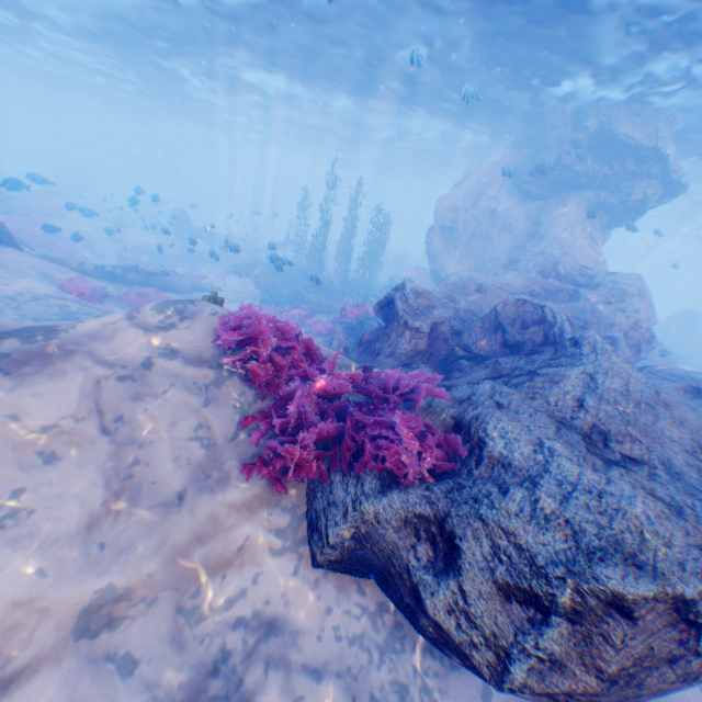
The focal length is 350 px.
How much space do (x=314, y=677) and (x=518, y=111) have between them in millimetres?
25235

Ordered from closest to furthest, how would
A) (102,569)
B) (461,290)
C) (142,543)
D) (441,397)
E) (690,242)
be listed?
(102,569), (142,543), (441,397), (461,290), (690,242)

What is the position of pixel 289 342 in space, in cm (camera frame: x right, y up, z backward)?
(-91, 12, -515)

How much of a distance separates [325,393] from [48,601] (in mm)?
3420

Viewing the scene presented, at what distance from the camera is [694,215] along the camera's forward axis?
35.7 meters

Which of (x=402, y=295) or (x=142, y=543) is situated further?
(x=402, y=295)

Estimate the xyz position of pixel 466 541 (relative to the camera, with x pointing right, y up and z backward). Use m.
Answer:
(1.18, -1.94, -3.58)

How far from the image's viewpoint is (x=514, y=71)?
616 inches

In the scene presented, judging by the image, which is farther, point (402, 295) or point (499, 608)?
point (402, 295)

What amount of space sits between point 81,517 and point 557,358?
23.3 ft

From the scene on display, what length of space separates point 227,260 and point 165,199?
82.2ft

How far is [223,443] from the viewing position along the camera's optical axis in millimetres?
4570

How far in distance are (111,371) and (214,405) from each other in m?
1.29

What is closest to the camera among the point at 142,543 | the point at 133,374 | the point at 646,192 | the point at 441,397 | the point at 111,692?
the point at 111,692

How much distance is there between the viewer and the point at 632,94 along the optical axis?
1549cm

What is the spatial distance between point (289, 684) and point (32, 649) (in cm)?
218

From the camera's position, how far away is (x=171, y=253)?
30.7 meters

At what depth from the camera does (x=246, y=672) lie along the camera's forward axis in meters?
3.26

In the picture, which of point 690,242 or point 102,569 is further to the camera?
point 690,242

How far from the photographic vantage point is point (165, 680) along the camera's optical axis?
9.91 feet

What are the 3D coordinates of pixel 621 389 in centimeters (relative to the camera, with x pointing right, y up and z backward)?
(419, -60, -545)

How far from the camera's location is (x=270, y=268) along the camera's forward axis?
84.4ft

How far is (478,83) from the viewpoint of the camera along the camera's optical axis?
17.5 metres
